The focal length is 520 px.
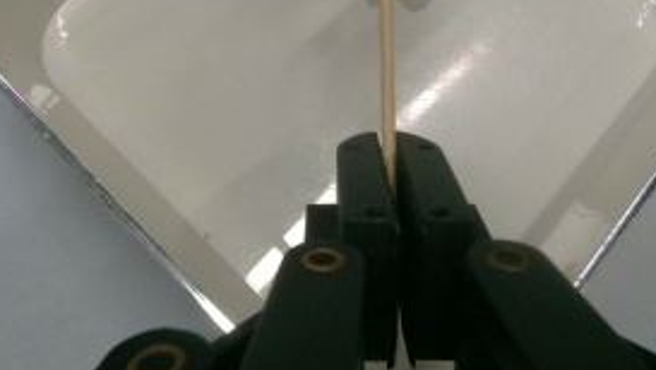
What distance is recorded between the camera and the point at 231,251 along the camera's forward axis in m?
0.118

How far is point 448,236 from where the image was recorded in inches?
3.02

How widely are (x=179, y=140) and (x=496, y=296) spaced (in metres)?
0.089

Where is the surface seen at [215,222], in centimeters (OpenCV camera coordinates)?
(-2.6, 0.8, 12.1)

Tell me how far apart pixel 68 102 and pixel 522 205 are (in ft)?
0.373

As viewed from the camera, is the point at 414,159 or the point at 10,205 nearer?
the point at 414,159

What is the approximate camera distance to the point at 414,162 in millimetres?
92

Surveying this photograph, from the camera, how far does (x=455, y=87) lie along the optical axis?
0.133 metres

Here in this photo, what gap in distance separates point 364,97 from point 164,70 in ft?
0.171

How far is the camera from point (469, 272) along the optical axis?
2.72 inches

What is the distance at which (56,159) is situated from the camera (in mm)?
127

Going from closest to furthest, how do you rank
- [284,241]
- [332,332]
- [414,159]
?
[332,332] < [414,159] < [284,241]

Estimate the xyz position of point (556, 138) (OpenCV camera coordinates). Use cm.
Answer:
(5.7, -1.2, 12.9)

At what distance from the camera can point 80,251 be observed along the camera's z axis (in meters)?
0.120

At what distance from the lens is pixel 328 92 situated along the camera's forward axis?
13.2 centimetres

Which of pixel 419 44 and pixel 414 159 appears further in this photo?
pixel 419 44

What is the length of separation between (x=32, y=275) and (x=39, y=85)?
0.046 m

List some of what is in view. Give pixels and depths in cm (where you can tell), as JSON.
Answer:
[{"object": "thin wooden skewer", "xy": [390, 75]}, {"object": "square white tray", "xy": [94, 15], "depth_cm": 13.9}]
